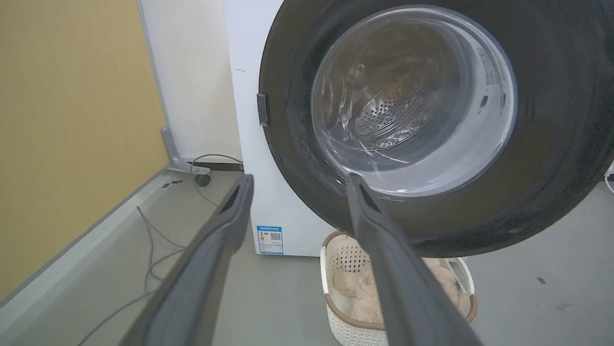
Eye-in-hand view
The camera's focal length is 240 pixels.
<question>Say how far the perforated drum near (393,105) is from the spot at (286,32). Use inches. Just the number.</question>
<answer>10.5</answer>
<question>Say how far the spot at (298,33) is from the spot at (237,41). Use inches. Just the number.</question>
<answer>4.5</answer>
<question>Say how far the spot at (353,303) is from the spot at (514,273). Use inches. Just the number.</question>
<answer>19.7</answer>
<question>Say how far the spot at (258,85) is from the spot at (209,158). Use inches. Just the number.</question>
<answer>34.0</answer>
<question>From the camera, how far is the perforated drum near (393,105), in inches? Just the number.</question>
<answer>19.8</answer>
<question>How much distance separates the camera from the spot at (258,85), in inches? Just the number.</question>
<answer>17.1</answer>
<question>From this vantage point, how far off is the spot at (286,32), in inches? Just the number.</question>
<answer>15.1</answer>
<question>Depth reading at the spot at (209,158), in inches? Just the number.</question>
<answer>46.8</answer>
